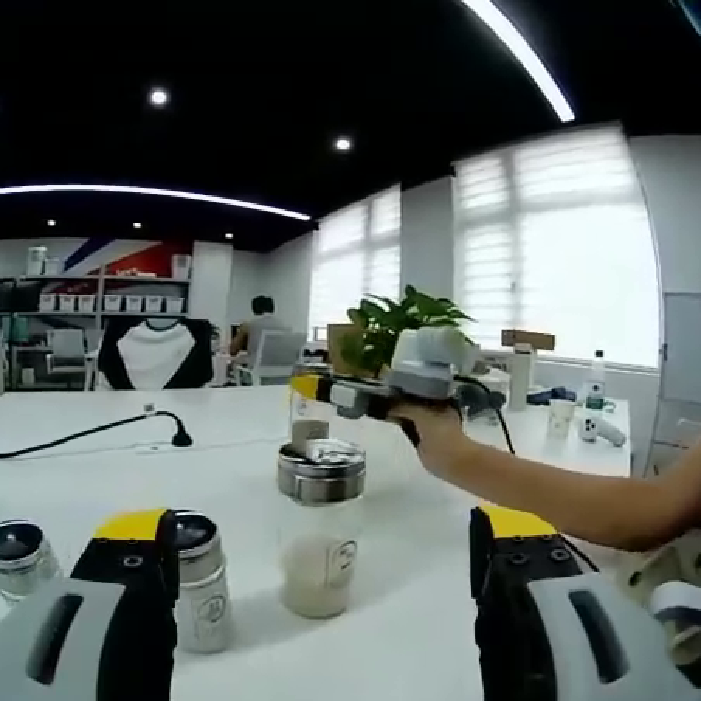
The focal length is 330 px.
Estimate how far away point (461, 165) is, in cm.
236.3
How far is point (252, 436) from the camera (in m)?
0.609
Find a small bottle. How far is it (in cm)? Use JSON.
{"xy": [597, 376], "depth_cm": 76.8}
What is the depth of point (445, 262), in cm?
261.0
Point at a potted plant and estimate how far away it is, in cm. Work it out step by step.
Position in the image: (380, 318)
Opposite edges: (342, 355), (434, 297)
Apparent span = sqrt((434 - 342)^2 + (355 - 297)^2) = 109 px
Actual span ≈ 31.6 cm
Depth = focal length * actual span / apparent span = 330 * 31.6 / 109 = 95.7 cm
